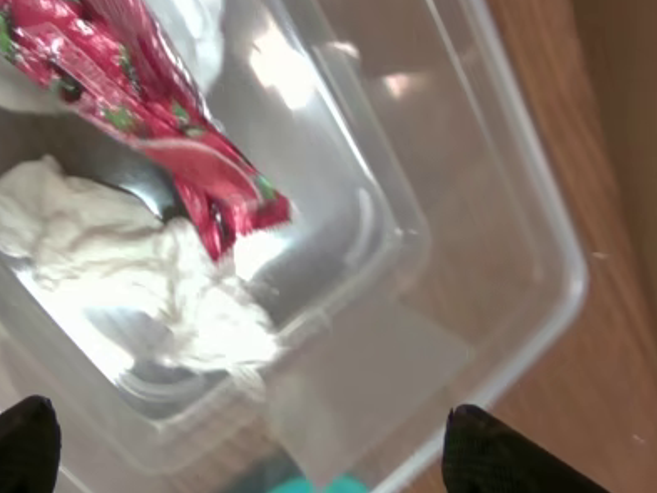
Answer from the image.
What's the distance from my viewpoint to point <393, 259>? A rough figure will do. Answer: Around 30 centimeters
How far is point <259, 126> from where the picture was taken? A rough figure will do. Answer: Around 25 centimeters
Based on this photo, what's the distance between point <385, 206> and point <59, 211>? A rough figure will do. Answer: Around 16 centimeters
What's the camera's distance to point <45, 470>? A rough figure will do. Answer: Around 9 centimeters
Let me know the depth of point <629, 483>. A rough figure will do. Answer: Around 46 centimeters
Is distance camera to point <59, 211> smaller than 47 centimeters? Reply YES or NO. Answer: YES
